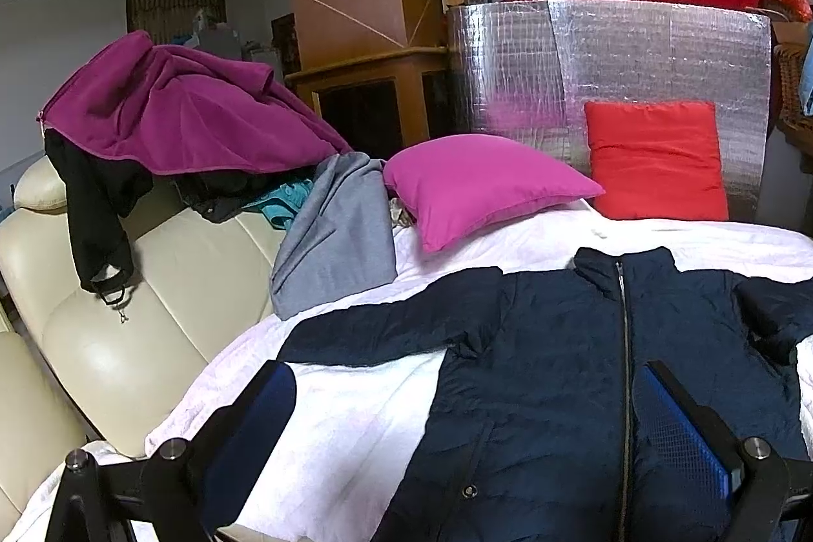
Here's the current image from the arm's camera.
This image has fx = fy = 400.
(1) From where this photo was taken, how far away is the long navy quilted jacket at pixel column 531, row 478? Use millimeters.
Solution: About 359 mm
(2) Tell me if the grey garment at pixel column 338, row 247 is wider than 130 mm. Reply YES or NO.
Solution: YES
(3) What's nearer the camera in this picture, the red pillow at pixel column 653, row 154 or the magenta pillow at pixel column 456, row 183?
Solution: The magenta pillow
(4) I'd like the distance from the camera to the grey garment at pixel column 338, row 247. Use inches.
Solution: About 31.1 in
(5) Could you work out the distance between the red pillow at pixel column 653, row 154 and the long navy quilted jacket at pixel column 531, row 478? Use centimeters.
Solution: About 92.2 cm
